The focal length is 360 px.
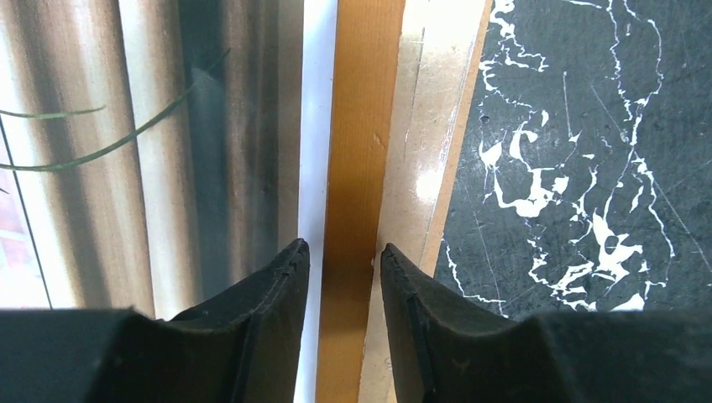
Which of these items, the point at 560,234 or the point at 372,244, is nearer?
the point at 372,244

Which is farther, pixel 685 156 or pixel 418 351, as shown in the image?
pixel 685 156

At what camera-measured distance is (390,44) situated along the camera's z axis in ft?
0.376

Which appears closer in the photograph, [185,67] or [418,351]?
[418,351]

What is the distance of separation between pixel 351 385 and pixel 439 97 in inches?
5.05

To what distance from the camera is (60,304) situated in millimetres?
167

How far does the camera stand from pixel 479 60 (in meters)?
0.132

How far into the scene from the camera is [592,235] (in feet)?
0.533

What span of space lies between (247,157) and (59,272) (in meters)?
0.105

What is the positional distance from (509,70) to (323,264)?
4.03 inches

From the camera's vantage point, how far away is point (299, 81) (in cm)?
13.2

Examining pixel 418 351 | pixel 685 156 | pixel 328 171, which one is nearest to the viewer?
pixel 418 351

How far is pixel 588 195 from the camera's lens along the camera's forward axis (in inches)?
6.12

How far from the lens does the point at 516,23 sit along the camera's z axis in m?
0.130

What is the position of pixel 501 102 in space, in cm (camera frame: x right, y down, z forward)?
(5.9, -4.0, 14.1)

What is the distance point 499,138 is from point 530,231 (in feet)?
0.151

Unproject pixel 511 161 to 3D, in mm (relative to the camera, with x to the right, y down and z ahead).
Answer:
(67, -18, 149)

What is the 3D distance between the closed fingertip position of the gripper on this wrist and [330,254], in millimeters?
11

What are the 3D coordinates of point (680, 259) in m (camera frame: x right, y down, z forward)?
(0.155, 0.025, 0.168)

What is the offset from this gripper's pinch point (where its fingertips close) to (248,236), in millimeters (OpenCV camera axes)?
(-40, -4, 5)

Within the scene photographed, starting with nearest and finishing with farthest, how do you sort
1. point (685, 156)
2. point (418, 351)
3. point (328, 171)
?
point (418, 351), point (328, 171), point (685, 156)

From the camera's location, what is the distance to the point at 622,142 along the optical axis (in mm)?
147

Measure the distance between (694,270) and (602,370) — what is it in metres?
0.201

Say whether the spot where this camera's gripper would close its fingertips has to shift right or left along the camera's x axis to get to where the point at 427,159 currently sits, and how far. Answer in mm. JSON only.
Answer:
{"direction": "right", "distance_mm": 33}

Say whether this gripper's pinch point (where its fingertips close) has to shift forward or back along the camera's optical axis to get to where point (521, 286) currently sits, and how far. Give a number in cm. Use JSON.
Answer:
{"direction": "forward", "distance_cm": 2.3}

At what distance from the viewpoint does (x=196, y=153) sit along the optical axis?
0.141 metres

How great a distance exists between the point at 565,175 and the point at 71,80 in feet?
0.645
